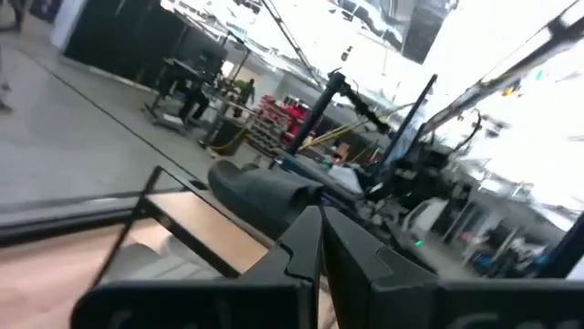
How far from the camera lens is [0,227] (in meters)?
0.321

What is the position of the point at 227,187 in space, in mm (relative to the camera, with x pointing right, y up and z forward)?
(-89, -27, 393)

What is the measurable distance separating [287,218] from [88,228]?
275 mm

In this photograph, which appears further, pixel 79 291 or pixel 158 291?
pixel 79 291

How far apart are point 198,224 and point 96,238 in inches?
7.67

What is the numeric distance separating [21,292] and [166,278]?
0.437 feet

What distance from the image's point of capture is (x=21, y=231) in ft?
1.091

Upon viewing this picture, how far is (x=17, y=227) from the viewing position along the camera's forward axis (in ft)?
1.088

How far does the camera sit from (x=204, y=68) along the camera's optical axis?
4.135 m

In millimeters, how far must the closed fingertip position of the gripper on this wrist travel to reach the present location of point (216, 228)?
223

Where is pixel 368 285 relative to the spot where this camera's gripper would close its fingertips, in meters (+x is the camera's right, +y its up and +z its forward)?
(0.005, -0.004, -0.051)

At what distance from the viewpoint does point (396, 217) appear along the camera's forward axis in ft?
2.308

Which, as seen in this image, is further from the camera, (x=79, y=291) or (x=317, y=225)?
(x=79, y=291)

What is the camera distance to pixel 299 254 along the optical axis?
0.068m

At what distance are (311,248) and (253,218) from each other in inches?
12.17

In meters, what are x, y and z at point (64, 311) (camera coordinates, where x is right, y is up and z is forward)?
(-0.229, -0.142, 0.290)

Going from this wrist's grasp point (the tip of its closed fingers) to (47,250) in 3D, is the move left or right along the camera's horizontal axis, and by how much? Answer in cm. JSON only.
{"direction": "left", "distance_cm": 29.9}

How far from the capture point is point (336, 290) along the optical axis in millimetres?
82

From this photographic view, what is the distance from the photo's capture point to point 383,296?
52 mm

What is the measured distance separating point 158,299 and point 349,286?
1.92 inches

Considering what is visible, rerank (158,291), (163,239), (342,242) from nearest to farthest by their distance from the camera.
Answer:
1. (158,291)
2. (342,242)
3. (163,239)

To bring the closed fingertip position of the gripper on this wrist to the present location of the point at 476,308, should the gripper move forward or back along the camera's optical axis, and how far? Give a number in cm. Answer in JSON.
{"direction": "back", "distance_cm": 7.4}

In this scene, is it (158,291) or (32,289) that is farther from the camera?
(32,289)

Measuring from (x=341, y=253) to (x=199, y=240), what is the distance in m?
0.228

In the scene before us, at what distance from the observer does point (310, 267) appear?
2.47 inches

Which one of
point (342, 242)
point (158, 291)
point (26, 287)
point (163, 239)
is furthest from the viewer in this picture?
point (163, 239)

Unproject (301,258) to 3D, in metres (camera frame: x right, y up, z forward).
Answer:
(0.002, -0.020, 0.066)
